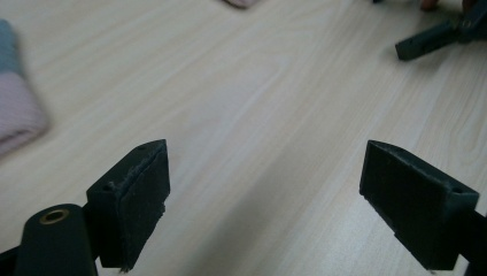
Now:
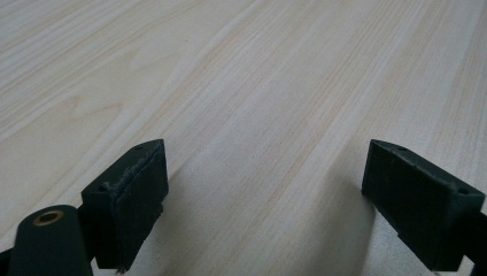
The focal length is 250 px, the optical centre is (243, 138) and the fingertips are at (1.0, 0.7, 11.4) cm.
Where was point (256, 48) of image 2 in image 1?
[275, 117]
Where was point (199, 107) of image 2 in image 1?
[234, 163]
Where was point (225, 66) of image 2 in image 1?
[253, 130]
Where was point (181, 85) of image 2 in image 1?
[222, 144]
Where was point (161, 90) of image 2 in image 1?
[207, 147]
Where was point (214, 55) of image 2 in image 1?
[245, 121]
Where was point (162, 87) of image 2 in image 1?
[208, 145]
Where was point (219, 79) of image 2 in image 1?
[249, 142]
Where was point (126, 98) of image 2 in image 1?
[183, 152]
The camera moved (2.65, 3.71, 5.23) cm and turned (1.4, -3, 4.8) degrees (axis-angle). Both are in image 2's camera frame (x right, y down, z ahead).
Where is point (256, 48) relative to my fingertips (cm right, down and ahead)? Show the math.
Same point in image 1: (275, 117)
Lens distortion: small
With the camera's turn undone = (275, 117) rotated by (-1.4, 3, -4.8) degrees = (287, 120)
Parallax in y = 120 - 48 = 72 px
Pixels from centre = 120 - 138 = -18 px
Depth = (focal length * move down - pixels from centre * move ahead) / parallax = (250 * 3.71 - (-18) * 5.23) / 72 = (927.5 - (-94.14)) / 72 = 1021.64 / 72 = 14.2 cm
Right of the camera = (x - centre x) * depth / focal length = (256 - 243) * 14.2 / 250 = 0.7 cm
Down from the camera = (y - centre y) * depth / focal length = (48 - 138) * 14.2 / 250 = -5.1 cm
From the fingertips = (right, down, depth) - fingertips = (0.7, -5.1, 14.2) - (1.0, 0.7, 11.4) = (-0.3, -5.8, 2.8) cm
Would closing now pinch that exact spot? no
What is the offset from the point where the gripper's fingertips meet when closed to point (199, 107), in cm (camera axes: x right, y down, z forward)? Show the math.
Same point in image 1: (234, 163)
Lens distortion: small
With the camera's turn undone = (234, 163) rotated by (-1.4, 3, -4.8) degrees = (249, 169)
Parallax in y = 169 - 107 = 62 px
Pixels from centre = 169 - 138 = 31 px
Depth = (focal length * move down - pixels from centre * move ahead) / parallax = (250 * 3.71 - 31 * 5.23) / 62 = (927.5 - 162.13) / 62 = 765.37 / 62 = 12.3 cm
Right of the camera = (x - centre x) * depth / focal length = (199 - 243) * 12.3 / 250 = -2.2 cm
Down from the camera = (y - centre y) * depth / focal length = (107 - 138) * 12.3 / 250 = -1.5 cm
From the fingertips = (right, down, depth) - fingertips = (-2.2, -1.5, 12.3) - (1.0, 0.7, 11.4) = (-3.2, -2.2, 0.9) cm
Would closing now pinch that exact spot? no
